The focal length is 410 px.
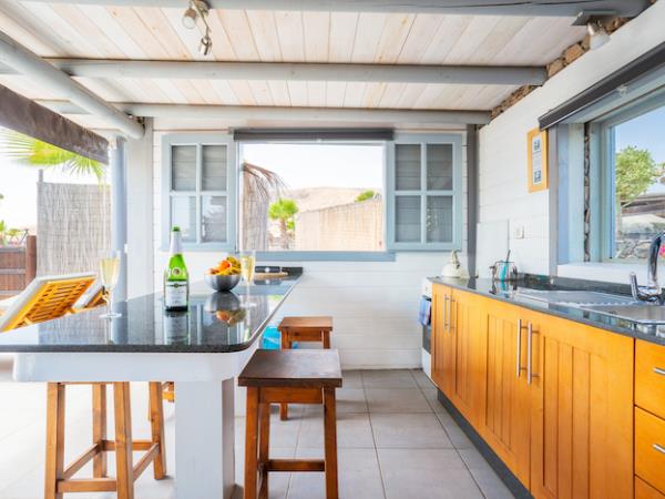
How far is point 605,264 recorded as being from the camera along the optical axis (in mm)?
2486

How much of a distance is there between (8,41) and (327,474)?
9.23 feet

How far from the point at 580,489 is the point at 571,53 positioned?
8.12ft

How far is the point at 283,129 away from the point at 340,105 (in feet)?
2.17

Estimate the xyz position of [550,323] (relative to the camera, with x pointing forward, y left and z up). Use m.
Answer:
(1.67, -0.89, -0.30)

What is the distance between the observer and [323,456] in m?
2.43

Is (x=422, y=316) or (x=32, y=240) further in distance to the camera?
(x=32, y=240)

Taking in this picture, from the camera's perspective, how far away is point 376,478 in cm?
219

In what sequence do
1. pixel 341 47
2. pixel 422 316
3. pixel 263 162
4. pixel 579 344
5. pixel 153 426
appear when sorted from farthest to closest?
pixel 263 162 → pixel 422 316 → pixel 341 47 → pixel 153 426 → pixel 579 344

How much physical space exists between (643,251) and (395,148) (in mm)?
2376

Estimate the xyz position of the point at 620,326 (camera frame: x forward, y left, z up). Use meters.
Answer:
(1.29, -0.90, -0.24)

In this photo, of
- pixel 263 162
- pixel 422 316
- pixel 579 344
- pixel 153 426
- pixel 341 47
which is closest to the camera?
pixel 579 344

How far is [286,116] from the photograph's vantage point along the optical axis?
3805 millimetres

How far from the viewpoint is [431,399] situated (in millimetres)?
3307

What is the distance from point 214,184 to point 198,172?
19 centimetres

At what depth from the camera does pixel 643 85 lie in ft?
6.71

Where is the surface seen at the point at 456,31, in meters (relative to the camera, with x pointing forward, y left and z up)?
(2.48, -0.75, 1.32)

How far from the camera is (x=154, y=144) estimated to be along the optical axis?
4125mm

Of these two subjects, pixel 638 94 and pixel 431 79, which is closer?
pixel 638 94

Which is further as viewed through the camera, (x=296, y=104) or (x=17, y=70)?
(x=296, y=104)

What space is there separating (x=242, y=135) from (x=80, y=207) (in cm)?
218

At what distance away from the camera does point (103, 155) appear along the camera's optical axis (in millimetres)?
4117

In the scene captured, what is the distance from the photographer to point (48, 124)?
3285 mm
